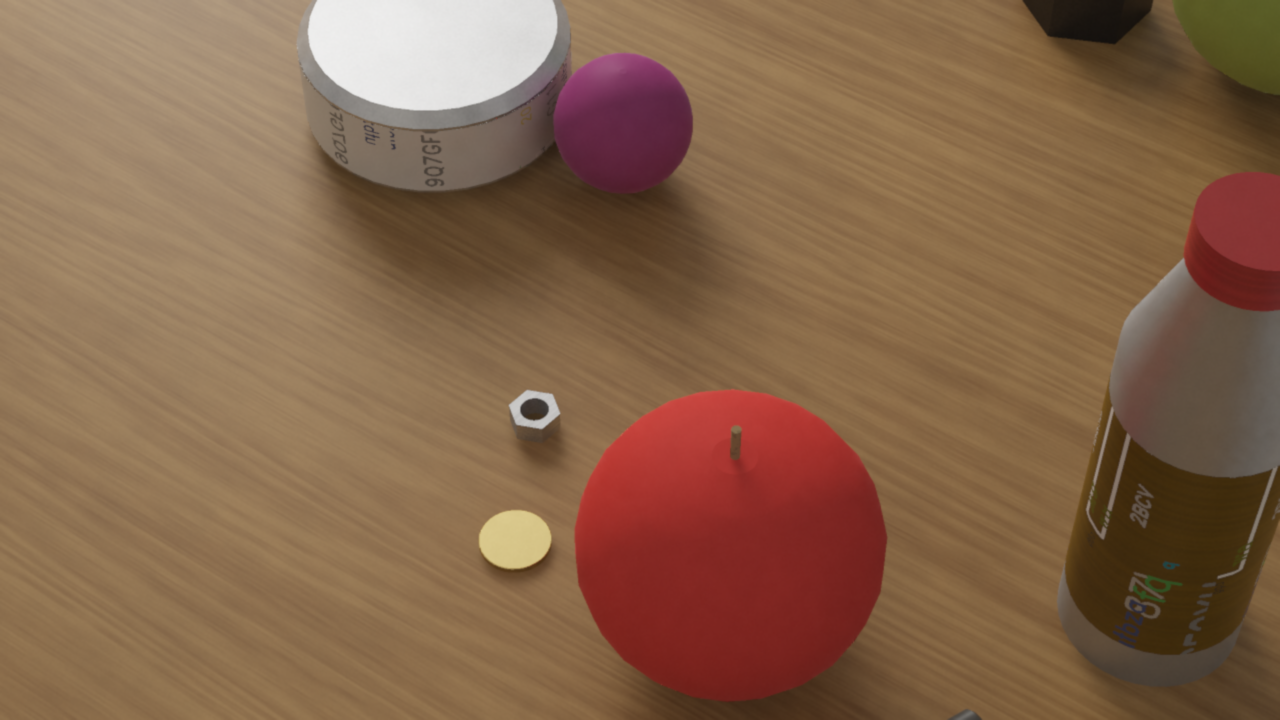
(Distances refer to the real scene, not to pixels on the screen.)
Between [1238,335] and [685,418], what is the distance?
0.447 ft

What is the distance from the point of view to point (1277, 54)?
70.9 centimetres

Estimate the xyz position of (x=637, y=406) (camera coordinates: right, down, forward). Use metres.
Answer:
(-0.001, 0.013, 0.664)

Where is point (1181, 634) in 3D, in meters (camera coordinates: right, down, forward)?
(0.137, 0.069, 0.585)

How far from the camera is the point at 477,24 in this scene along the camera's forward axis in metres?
0.72

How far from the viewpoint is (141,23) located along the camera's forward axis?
2.530 feet

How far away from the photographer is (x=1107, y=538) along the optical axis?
0.57m

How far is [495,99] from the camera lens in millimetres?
697

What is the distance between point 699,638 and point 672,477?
0.04 metres

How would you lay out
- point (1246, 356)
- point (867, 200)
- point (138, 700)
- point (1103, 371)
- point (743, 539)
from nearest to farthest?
1. point (1246, 356)
2. point (743, 539)
3. point (138, 700)
4. point (1103, 371)
5. point (867, 200)

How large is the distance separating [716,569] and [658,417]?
0.05m

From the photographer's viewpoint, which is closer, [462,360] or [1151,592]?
[1151,592]

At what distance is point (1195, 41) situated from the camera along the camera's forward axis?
73.3cm

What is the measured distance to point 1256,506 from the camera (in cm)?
54.8

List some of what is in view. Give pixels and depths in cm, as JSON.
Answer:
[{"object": "can", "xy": [433, 87], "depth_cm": 70.0}, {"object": "bottle", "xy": [1185, 454], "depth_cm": 53.3}]

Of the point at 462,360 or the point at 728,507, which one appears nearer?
the point at 728,507

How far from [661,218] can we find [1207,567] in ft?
0.72

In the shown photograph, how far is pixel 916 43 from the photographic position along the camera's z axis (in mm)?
766
